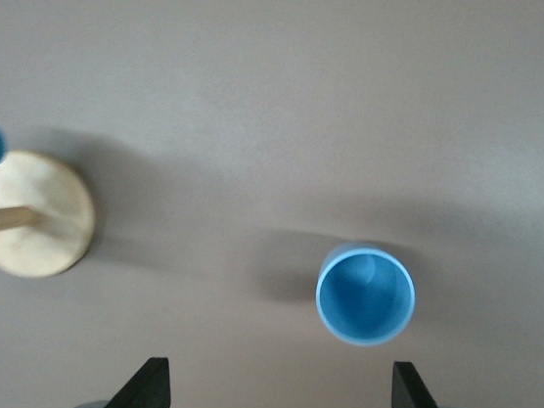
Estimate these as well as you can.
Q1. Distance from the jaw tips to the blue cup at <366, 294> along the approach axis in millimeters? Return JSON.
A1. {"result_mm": 232}

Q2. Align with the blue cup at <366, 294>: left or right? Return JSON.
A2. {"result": "right"}

